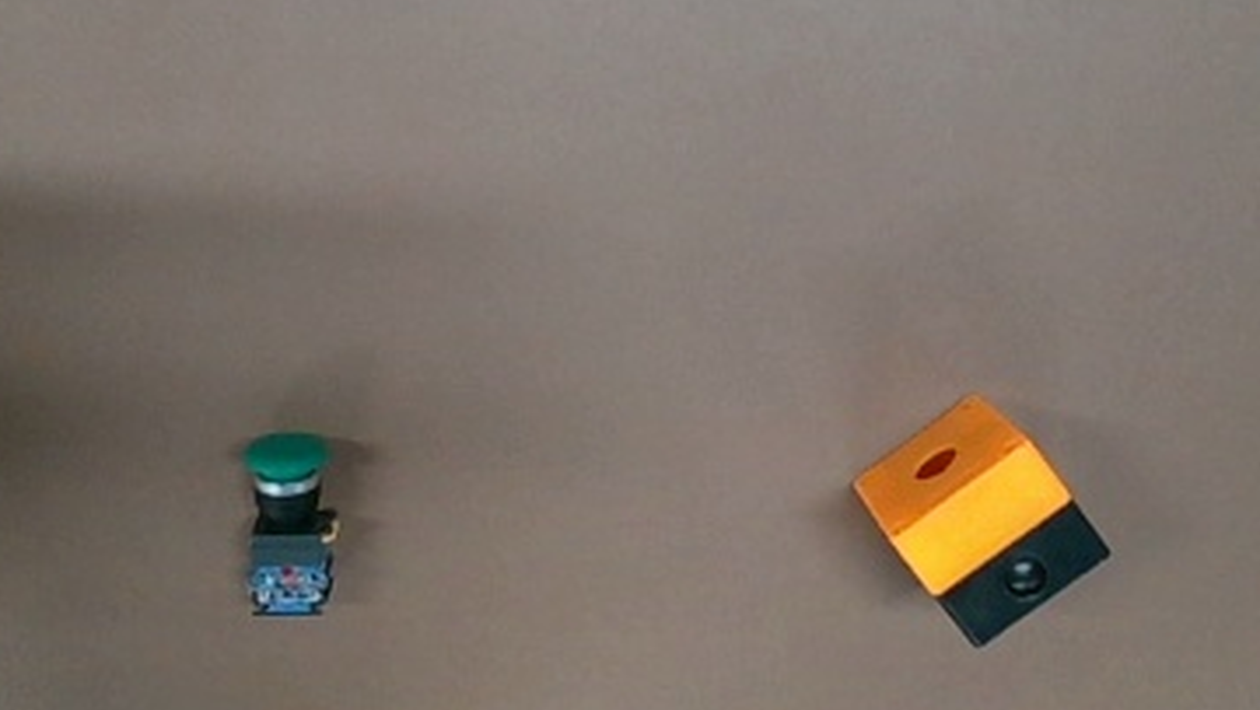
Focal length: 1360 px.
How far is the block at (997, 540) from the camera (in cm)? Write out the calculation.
Real size ≈ 8.9 cm
Opposite edges: (921, 434), (1041, 602)
Size in pixels = √((1041 − 921)² + (602 − 434)²) = 206 px
Depth = focal length × real size ÷ size in pixels = 1360 × 8.9 ÷ 206 = 58.8 cm
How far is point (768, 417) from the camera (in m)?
0.633
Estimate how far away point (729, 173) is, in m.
0.608
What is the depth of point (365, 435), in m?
0.631
